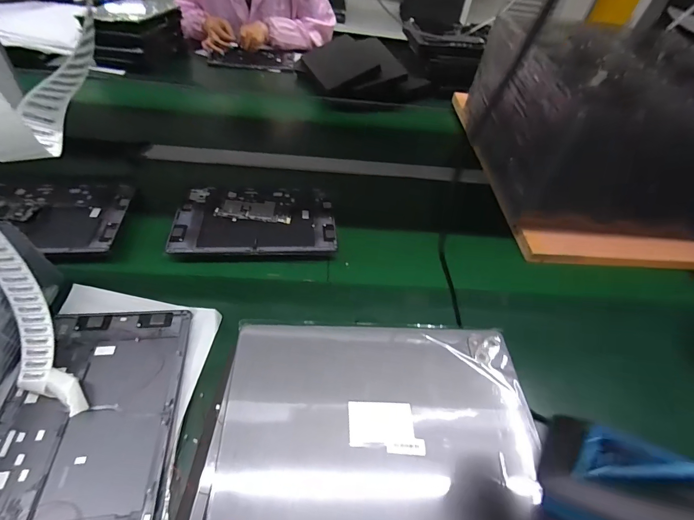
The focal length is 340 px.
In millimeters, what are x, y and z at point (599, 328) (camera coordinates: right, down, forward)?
(400, 108, 542)

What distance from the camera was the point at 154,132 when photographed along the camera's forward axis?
0.99 metres

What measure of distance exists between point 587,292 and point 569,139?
0.24 meters

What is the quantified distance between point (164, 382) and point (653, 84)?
832 mm

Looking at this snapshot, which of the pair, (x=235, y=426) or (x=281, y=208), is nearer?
(x=235, y=426)

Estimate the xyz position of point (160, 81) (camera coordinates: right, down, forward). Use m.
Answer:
(-0.514, -0.490, 0.940)

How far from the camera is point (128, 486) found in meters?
0.33

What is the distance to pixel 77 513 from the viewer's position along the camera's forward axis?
309 millimetres

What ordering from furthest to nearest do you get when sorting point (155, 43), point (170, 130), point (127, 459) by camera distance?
point (170, 130)
point (155, 43)
point (127, 459)

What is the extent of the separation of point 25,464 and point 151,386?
0.386ft

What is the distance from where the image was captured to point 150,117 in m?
0.97

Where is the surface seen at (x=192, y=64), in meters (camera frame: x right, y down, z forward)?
(-0.491, -0.623, 1.085)

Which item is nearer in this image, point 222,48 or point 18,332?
point 18,332

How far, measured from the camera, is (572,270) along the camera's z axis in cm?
55.8

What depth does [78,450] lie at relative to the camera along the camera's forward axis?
0.34 metres

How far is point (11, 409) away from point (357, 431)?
0.36 meters

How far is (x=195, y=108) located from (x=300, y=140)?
0.33 m

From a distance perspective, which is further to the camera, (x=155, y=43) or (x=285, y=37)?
(x=285, y=37)

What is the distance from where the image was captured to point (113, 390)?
1.250 feet

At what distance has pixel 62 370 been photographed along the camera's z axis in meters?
0.38

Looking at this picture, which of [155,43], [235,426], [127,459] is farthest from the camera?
[155,43]

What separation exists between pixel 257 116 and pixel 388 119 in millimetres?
416

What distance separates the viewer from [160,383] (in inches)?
15.27
